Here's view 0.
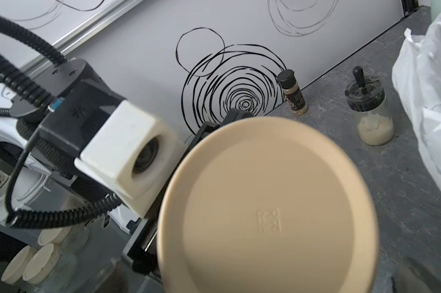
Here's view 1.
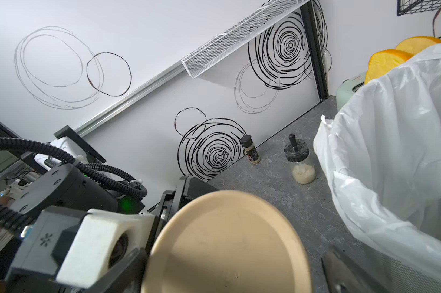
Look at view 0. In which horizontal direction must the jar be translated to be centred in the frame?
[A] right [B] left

B

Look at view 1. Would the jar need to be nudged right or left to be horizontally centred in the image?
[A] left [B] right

A

